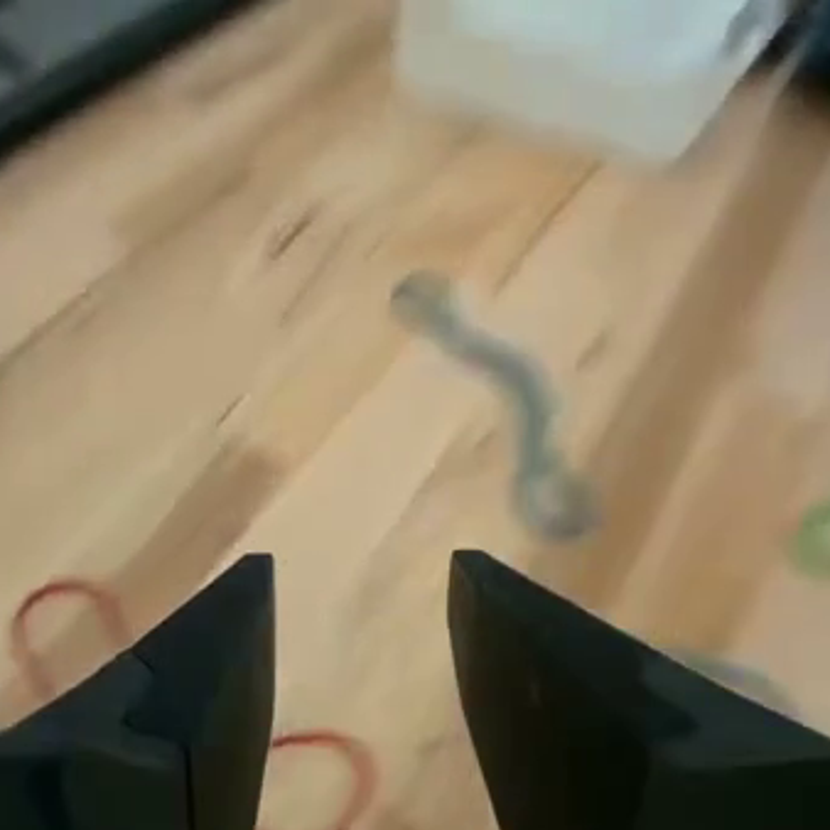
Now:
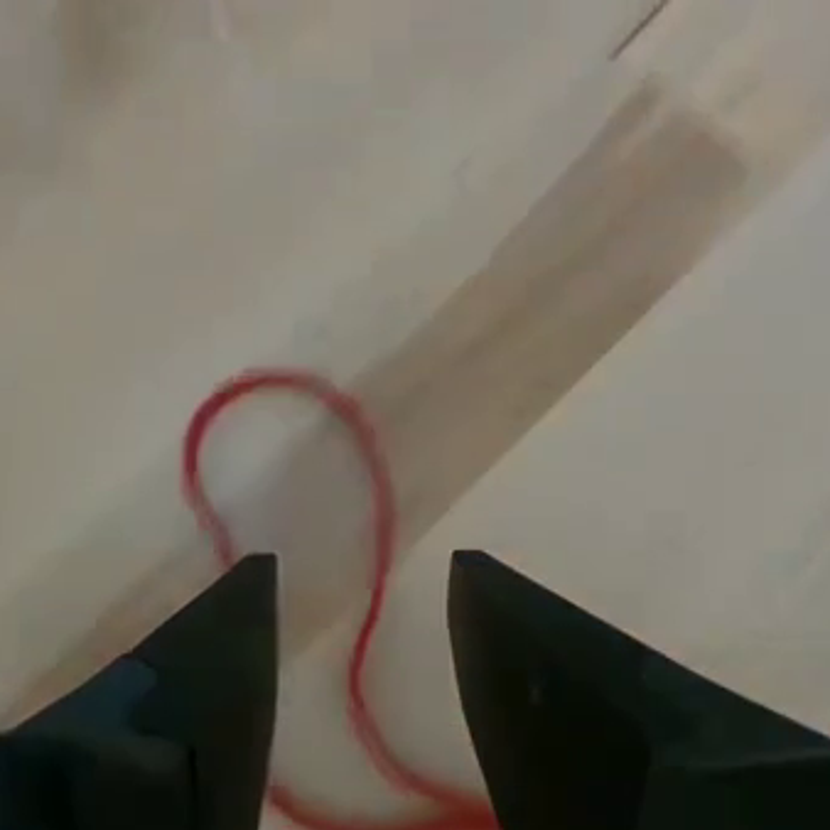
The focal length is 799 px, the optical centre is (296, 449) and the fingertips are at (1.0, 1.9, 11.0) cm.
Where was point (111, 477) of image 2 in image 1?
out of view
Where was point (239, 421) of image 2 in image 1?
[45, 609]
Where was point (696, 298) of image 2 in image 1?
[262, 529]
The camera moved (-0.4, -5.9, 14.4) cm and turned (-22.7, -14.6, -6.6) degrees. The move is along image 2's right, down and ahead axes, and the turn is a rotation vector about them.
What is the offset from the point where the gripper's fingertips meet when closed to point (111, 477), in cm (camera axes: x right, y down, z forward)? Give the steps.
Match in image 1: out of view, so can't triangulate
Depth by eye ≈ 14.4 cm
Right of the camera = (x − centre x) × depth ÷ focal length = (111 − 296) × 14.4 ÷ 799 = -3.3 cm
Down from the camera = (y − centre y) × depth ÷ focal length = (477 − 449) × 14.4 ÷ 799 = 0.5 cm
Offset = (right, down, depth) − fingertips = (-3.3, 0.5, 14.4) − (1.0, 1.9, 11.0) = (-4.3, -1.4, 3.4) cm
Between the fingers? no
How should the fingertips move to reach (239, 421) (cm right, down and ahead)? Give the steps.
Match in image 1: (45, 609)
Lens distortion: small
Corrected for the turn = (45, 609) rotated by (22.7, 14.6, 6.6) degrees = (260, 270)
Shift in y = 270 − 421 = -151 px
Pixels from centre = 270 − 449 = -179 px
Depth = (focal length × move down − pixels from centre × move ahead) ÷ shift = (799 × (-5.9) − (-179) × 14.4) ÷ (-151) = (-4714.1 − (-2577.6)) ÷ (-151) = -2136.5 ÷ (-151) = 14.1 cm
Right of the camera = (x − centre x) × depth ÷ focal length = (239 − 296) × 14.1 ÷ 799 = -1.0 cm
Down from the camera = (y − centre y) × depth ÷ focal length = (421 − 449) × 14.1 ÷ 799 = -0.5 cm
Offset = (right, down, depth) − fingertips = (-1.0, -0.5, 14.1) − (1.0, 1.9, 11.0) = (-2.0, -2.4, 3.1) cm
Between the fingers? no
